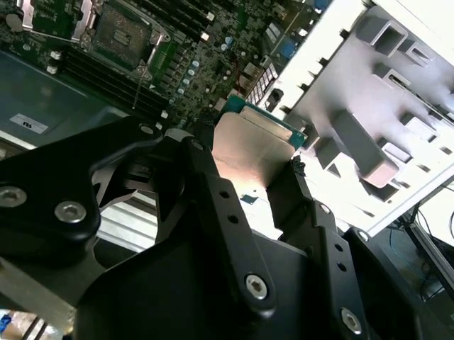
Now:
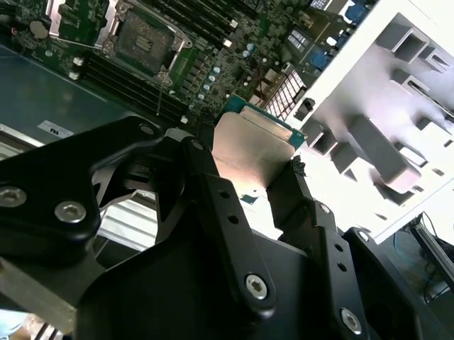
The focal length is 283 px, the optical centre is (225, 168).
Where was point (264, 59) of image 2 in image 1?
[243, 53]
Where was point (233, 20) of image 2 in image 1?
[210, 13]
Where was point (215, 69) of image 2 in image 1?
[194, 62]
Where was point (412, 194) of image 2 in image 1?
[396, 190]
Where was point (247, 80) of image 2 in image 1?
[226, 74]
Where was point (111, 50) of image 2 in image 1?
[88, 44]
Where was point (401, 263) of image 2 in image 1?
[399, 263]
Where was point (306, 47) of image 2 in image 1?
[277, 38]
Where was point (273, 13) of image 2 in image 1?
[250, 5]
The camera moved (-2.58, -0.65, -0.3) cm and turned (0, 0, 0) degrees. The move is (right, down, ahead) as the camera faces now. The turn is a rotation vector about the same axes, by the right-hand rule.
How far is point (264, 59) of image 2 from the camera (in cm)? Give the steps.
Match in image 1: (243, 53)
Lens distortion: small
With the camera's turn undone = (243, 53) rotated by (0, 0, 0) degrees = (243, 53)
Parallax in x = 243 − 264 = -21 px
Pixels from centre = 243 − 225 = 18 px
Depth = (focal length × move right − pixels from centre × move ahead) ÷ parallax = (283 × (-2.58) − 18 × (-0.3)) ÷ (-21) = (-730.14 − (-5.4)) ÷ (-21) = -724.74 ÷ (-21) = 34.5 cm
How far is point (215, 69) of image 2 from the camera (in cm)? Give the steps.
Match in image 1: (194, 62)
Lens distortion: small
With the camera's turn undone = (194, 62) rotated by (0, 0, 0) degrees = (194, 62)
Parallax in x = 194 − 215 = -21 px
Pixels from centre = 194 − 225 = -31 px
Depth = (focal length × move right − pixels from centre × move ahead) ÷ parallax = (283 × (-2.58) − (-31) × (-0.3)) ÷ (-21) = (-730.14 − 9.3) ÷ (-21) = -739.44 ÷ (-21) = 35.2 cm
